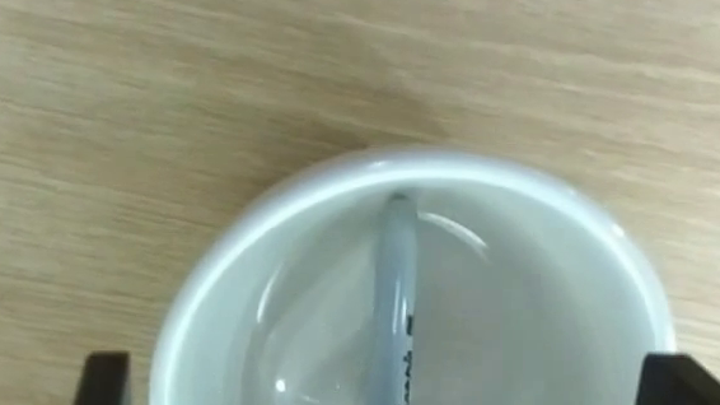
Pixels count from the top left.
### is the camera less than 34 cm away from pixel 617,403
Yes

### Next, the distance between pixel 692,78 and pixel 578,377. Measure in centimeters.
9.0 cm

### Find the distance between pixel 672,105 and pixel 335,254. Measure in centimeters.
10.2 cm

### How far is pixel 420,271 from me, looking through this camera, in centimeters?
28.1 cm

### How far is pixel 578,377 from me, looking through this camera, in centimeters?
26.0 cm

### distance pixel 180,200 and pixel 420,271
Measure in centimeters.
7.4 cm

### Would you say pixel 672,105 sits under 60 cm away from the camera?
Yes

